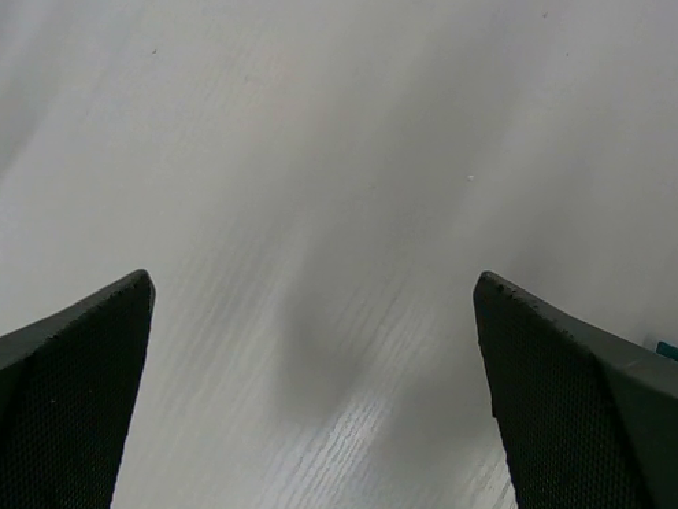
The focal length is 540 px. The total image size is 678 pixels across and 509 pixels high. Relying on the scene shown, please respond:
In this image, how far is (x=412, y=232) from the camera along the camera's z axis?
0.239 meters

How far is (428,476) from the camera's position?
0.700 ft

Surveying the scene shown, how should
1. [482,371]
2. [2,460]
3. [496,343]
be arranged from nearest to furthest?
[2,460]
[496,343]
[482,371]

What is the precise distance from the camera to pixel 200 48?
285 millimetres

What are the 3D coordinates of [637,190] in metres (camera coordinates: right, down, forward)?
(0.125, -0.027, 0.227)

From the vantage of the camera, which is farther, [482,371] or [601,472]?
[482,371]

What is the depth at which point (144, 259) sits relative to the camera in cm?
25.8

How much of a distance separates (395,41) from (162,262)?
0.522 ft

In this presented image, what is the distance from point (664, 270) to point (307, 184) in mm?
156

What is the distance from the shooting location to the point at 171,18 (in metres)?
0.295

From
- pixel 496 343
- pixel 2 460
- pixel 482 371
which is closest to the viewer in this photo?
pixel 2 460

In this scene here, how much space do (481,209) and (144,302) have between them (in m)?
0.156

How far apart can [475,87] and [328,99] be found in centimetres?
7.1

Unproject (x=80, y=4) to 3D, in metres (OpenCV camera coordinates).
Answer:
(-0.158, -0.152, 0.311)

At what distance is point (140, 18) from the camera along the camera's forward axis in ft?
0.981

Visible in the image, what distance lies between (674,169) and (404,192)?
0.112m

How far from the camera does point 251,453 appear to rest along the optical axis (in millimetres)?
227

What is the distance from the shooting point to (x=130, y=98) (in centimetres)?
28.5

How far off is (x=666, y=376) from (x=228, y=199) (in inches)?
8.32

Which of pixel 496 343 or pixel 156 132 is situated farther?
pixel 156 132

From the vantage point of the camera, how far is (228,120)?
27.0 centimetres

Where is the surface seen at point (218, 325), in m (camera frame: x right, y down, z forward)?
(-0.057, 0.033, 0.244)

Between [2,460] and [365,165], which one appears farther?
[365,165]
